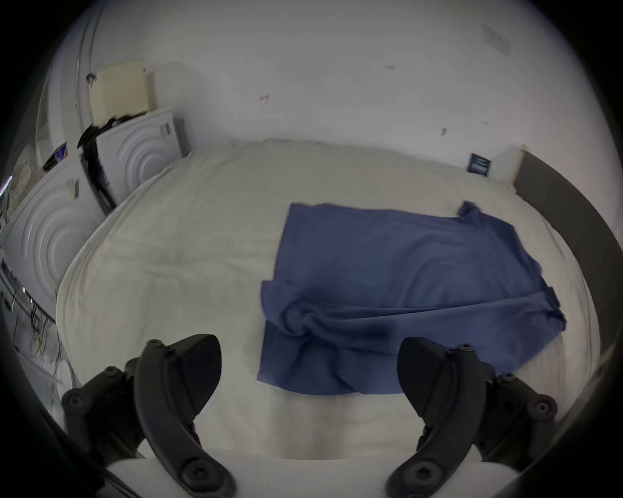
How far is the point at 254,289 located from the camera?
0.236 meters

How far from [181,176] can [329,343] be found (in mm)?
734

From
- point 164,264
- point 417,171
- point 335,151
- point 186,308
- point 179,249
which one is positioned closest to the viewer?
point 186,308

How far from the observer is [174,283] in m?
0.235

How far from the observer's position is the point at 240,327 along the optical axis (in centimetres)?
19.8

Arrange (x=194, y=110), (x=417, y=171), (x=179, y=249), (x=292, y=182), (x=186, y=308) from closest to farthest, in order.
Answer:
1. (x=186, y=308)
2. (x=179, y=249)
3. (x=292, y=182)
4. (x=417, y=171)
5. (x=194, y=110)

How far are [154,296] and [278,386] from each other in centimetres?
23.3

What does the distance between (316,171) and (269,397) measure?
0.535 meters

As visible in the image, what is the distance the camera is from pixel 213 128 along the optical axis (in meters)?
0.903

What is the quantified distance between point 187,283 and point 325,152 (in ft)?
2.156

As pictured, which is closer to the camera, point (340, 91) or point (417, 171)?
point (417, 171)

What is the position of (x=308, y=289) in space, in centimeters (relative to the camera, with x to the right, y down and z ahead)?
(-0.5, 5.1, 23.5)

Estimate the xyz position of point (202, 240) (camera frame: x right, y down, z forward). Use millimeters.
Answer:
(-202, -18, 303)

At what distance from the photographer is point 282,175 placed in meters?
0.489

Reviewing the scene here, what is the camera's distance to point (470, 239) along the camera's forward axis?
0.311 metres

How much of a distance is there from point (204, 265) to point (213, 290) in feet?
0.181

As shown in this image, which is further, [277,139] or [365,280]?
[277,139]

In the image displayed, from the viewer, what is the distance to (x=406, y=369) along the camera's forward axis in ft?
0.247

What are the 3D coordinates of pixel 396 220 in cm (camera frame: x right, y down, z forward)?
(16.9, -5.9, 34.2)

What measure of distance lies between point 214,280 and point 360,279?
0.208 meters

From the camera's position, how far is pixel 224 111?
0.823m

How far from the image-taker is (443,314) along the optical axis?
204 millimetres

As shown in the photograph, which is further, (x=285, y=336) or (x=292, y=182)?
(x=292, y=182)
